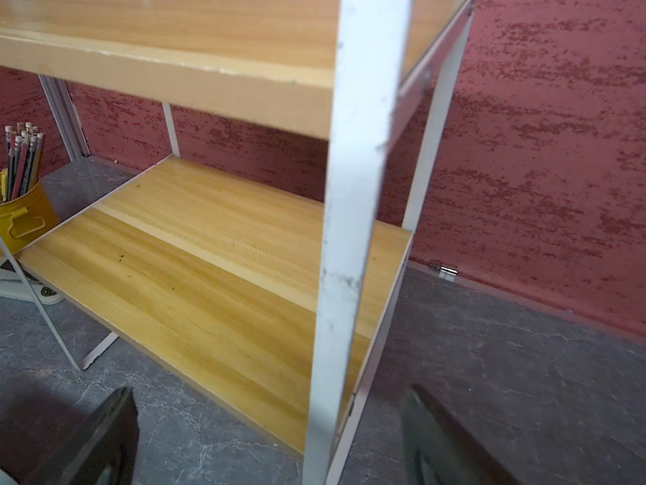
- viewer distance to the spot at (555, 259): 48.5 centimeters
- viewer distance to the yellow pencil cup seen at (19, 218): 38.8 centimeters
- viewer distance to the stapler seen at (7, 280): 39.7 centimeters
